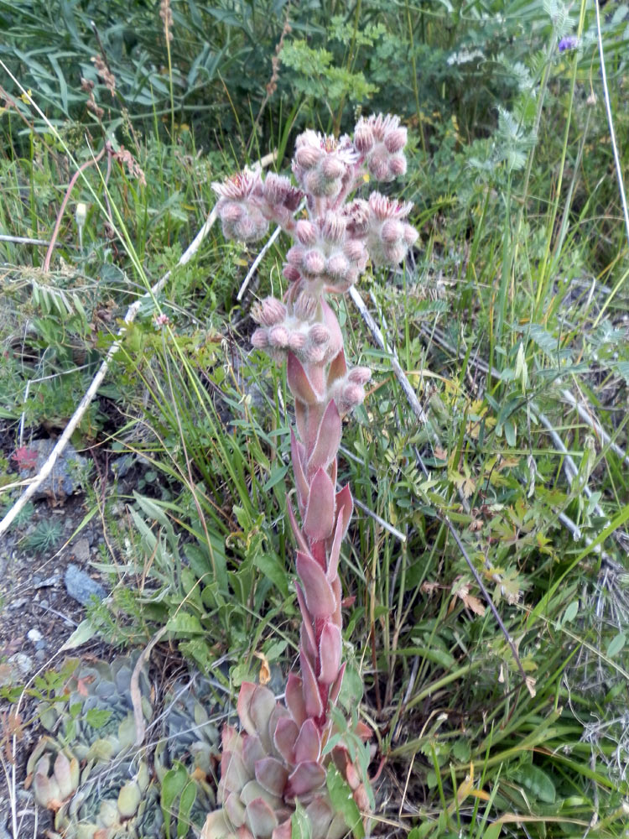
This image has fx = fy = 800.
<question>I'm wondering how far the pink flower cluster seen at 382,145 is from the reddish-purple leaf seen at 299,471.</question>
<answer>147 millimetres or so.</answer>
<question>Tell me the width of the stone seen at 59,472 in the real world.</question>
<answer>Close to 46 millimetres.</answer>
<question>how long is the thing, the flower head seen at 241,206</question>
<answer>It measures roughly 30 millimetres.</answer>
